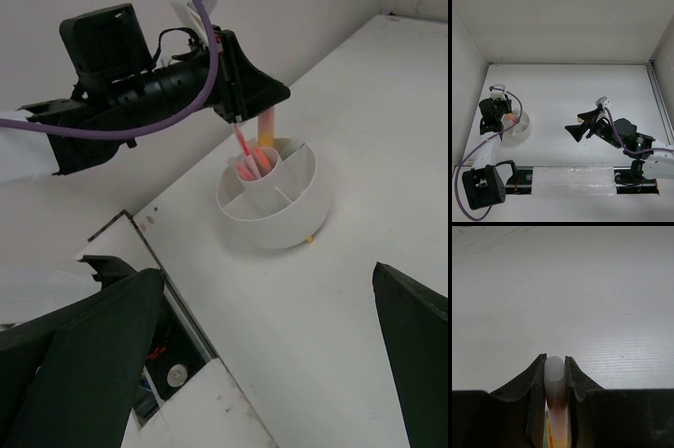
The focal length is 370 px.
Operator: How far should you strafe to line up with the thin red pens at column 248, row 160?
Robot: 3.5 cm to the left
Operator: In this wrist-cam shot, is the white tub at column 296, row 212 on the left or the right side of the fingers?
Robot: right
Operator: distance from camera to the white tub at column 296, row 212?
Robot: 46.3 cm
